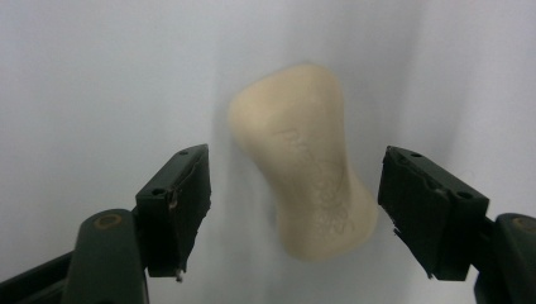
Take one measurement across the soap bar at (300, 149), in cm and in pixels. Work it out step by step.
Actual span ≈ 8.8 cm
Edges: (273, 74), (338, 253)
Span in pixels = √((338 − 273)² + (253 − 74)²) = 190 px
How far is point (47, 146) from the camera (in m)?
0.133
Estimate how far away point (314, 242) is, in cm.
12.6
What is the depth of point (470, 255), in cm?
7.1
